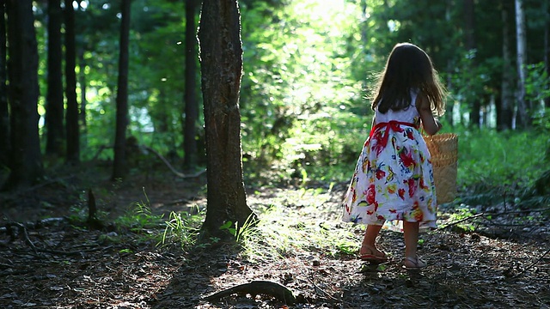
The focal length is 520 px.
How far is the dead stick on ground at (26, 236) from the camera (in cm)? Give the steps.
Edges: (18, 222), (36, 253)
Real size ≈ 35.3 cm
Size in pixels = √((36 − 18)² + (253 − 222)²) = 36 px
Distance from the camera = focal length × real size ÷ size in pixels = 520 × 35.3 ÷ 36 = 509.9 cm
